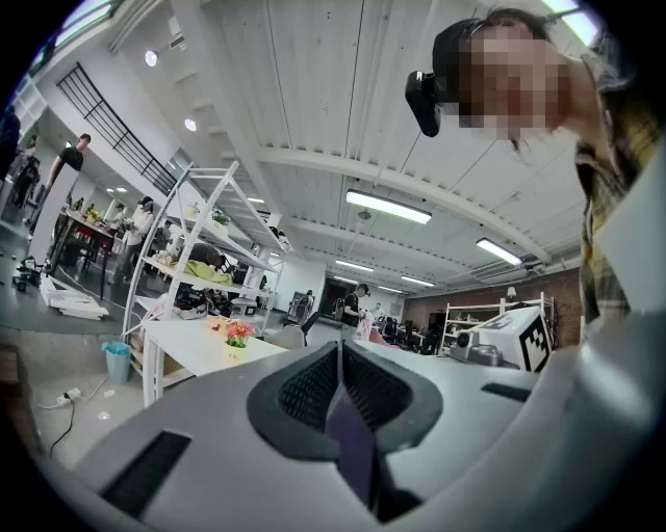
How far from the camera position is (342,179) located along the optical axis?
7.163 ft

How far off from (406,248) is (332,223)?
1.873 meters

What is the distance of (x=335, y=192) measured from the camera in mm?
2516

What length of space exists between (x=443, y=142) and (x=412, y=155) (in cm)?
37.7

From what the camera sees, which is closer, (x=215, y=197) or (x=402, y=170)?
(x=215, y=197)

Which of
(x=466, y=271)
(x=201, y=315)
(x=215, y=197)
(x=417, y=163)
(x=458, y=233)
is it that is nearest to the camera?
(x=215, y=197)

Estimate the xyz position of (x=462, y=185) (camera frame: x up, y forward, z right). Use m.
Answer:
(1.028, 1.557, 1.622)

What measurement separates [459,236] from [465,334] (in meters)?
3.337

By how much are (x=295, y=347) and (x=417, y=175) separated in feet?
8.236

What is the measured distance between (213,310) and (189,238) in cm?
98.5

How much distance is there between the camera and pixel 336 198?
2671 mm

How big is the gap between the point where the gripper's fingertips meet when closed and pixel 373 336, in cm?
331.6

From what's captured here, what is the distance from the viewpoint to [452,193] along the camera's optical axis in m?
1.723

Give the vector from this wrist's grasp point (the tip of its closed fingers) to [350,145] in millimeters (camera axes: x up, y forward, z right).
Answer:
(1480, 1490, 163)

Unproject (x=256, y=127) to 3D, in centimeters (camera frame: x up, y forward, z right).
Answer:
(177.8, 149.6, -101.5)

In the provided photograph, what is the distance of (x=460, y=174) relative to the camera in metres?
1.434

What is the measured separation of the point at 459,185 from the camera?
1580 mm

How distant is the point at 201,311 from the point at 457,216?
357.4 centimetres

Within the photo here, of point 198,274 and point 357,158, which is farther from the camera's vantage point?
point 357,158

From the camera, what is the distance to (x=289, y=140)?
5.476ft

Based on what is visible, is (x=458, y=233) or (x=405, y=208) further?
(x=458, y=233)

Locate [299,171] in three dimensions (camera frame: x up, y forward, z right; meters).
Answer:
(1.476, 2.224, -0.575)

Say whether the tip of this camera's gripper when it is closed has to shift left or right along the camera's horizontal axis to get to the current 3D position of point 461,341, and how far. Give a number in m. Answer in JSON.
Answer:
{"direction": "right", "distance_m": 0.144}

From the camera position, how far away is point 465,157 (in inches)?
47.82

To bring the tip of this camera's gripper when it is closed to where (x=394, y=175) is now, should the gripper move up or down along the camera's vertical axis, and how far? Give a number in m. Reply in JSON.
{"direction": "up", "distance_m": 1.186}

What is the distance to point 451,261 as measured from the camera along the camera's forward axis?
3.558 meters

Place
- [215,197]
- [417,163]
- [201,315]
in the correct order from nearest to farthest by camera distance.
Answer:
1. [215,197]
2. [201,315]
3. [417,163]
